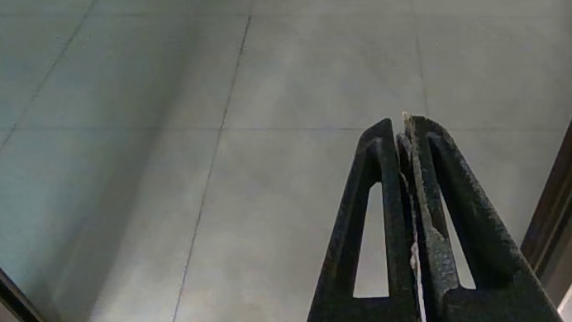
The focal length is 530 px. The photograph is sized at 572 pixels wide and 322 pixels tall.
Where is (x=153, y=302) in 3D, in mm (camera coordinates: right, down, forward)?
(-274, 299, 1155)

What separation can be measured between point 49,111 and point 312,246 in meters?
0.877

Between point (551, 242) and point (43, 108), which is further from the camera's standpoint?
point (43, 108)

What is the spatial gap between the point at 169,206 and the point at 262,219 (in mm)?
233

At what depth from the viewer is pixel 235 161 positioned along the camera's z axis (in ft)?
4.489

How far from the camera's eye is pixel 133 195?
134.0 cm

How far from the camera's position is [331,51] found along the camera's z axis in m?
1.597

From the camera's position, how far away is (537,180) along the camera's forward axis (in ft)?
3.976

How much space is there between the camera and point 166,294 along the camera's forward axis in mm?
1164

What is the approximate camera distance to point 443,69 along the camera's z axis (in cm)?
149.0

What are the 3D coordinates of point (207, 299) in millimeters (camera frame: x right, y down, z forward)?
(-162, 292, 1143)

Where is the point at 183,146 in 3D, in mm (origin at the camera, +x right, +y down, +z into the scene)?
(-261, -37, 1418)

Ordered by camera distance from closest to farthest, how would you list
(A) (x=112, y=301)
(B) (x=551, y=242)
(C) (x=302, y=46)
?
1. (B) (x=551, y=242)
2. (A) (x=112, y=301)
3. (C) (x=302, y=46)

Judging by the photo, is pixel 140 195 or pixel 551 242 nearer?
pixel 551 242

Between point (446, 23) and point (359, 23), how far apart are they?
0.282 m

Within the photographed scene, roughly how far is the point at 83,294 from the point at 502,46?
131.1 centimetres

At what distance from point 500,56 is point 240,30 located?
2.702 feet

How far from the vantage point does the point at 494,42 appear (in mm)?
1542

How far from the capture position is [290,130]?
1411mm

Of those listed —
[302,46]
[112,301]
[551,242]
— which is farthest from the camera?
[302,46]

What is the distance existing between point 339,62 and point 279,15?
0.314 meters

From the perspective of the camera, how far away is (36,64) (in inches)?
66.98
